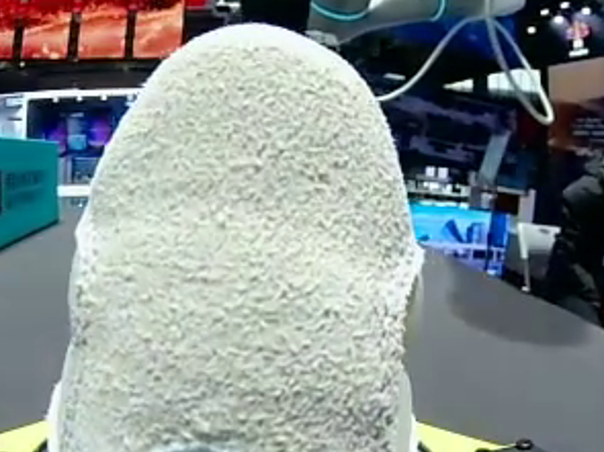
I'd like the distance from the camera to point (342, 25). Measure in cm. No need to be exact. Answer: 58 cm.
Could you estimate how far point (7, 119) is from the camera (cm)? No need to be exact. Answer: Depth: 472 cm.
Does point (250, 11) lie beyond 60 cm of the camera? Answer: No
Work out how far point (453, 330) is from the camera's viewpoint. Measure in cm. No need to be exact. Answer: 31 cm, roughly.
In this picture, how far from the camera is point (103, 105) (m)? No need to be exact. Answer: I'd say 5.37 m.
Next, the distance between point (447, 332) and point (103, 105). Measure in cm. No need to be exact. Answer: The distance is about 606 cm.
